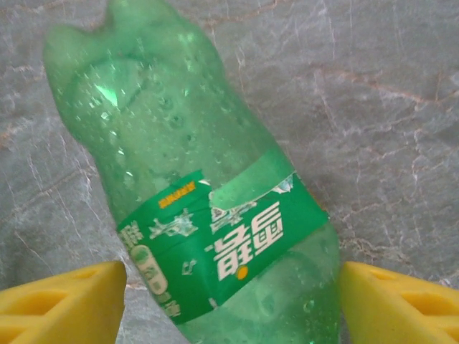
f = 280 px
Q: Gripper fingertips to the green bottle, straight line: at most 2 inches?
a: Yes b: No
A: a
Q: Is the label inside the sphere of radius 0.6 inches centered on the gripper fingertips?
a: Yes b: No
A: b
